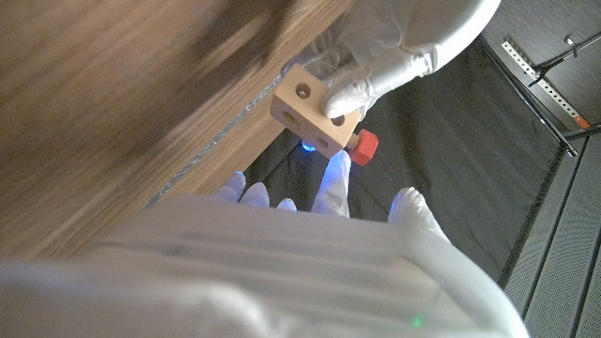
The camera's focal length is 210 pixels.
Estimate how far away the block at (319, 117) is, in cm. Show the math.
Real span ≈ 6.3 cm
Edge pixels: (278, 84), (347, 139)
Apparent span = √((347 - 278)² + (139 - 84)²) = 88 px
Depth = focal length · real span / apparent span = 210 · 6.3 / 88 = 15.0 cm
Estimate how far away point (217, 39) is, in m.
0.17
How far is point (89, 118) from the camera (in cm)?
13.0
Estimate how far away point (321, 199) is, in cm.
12.7
